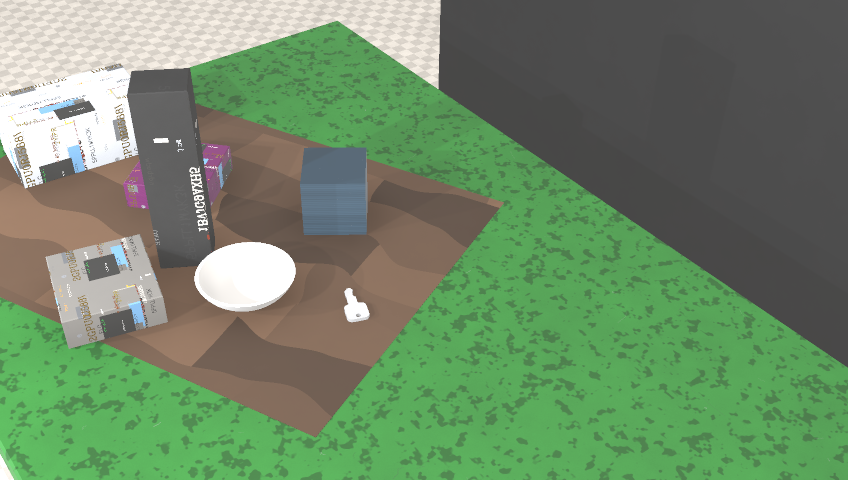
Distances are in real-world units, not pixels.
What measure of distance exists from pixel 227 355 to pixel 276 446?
10.0 cm

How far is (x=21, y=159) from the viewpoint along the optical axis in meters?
0.927

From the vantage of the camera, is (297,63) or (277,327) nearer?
(277,327)

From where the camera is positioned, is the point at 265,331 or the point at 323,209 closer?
the point at 265,331

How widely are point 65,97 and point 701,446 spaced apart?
0.647 meters

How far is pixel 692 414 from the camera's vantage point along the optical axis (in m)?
0.741

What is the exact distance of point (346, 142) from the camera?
39.94 inches

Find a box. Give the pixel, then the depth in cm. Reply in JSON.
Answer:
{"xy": [106, 290], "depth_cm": 79.5}

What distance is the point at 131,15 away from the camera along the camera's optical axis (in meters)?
3.020

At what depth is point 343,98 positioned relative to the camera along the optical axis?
1.080 meters

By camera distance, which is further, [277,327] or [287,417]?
[277,327]

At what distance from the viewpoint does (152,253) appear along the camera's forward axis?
875 mm

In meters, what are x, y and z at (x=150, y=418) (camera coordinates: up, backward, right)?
(-0.128, -0.731, -0.196)

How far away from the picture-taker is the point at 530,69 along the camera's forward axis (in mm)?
1225

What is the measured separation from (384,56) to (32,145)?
40.4 cm

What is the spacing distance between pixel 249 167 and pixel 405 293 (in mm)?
235

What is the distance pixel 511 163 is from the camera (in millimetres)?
990

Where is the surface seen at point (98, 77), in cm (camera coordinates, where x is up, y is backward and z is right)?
(15.7, -98.8, -31.5)
